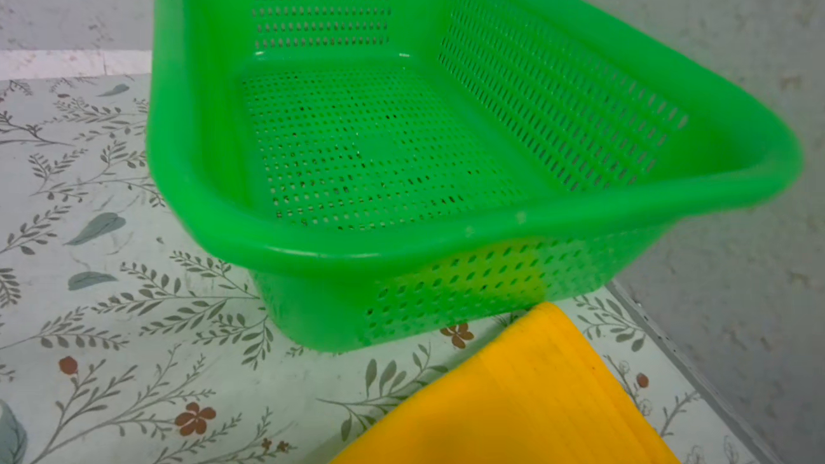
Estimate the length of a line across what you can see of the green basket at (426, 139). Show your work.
Actual size ≈ 23.6 cm
Opposite edges: (147, 131), (799, 167)
Size in the image = √((799 − 147)² + (167 − 131)²) = 653 px
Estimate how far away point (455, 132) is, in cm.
35.1
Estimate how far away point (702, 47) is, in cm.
24.7
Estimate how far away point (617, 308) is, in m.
0.236
